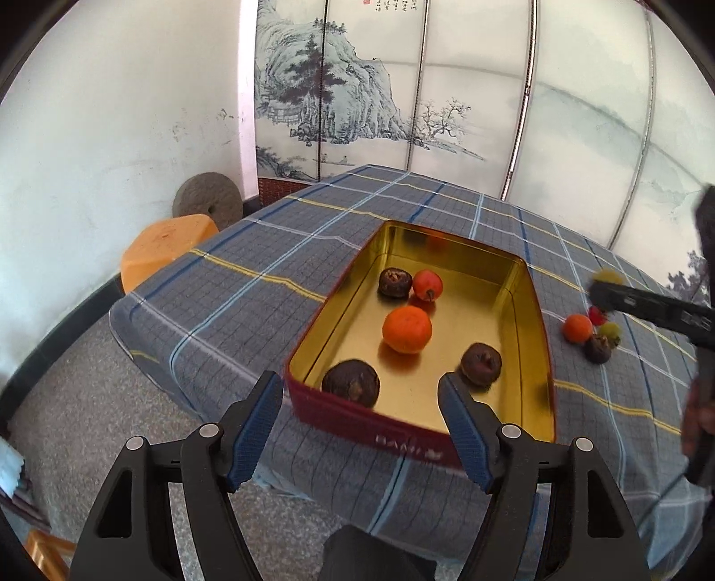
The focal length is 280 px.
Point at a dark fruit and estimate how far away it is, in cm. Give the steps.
Position in the image: (351, 380)
Edge pixels: (328, 370), (379, 389)
Apparent size = √((379 − 328)² + (389 − 370)²) = 54 px
Real size ≈ 3.6 cm
Depth = focal length × real size / apparent size = 280 × 3.6 / 54 = 18.7 cm
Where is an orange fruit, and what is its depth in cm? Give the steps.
Position in the image: (408, 325)
Edge pixels: (385, 318), (429, 340)
Apparent size = √((429 − 385)² + (340 − 318)²) = 49 px
Real size ≈ 4.0 cm
Depth = focal length × real size / apparent size = 280 × 4.0 / 49 = 22.9 cm
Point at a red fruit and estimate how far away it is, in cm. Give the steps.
Position in the image: (428, 287)
Edge pixels: (416, 273), (437, 297)
Apparent size = √((437 − 416)² + (297 − 273)²) = 32 px
Real size ≈ 3.3 cm
Depth = focal length × real size / apparent size = 280 × 3.3 / 32 = 28.9 cm
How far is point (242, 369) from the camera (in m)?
0.202
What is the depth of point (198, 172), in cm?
126.6
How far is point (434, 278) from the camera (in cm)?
26.9
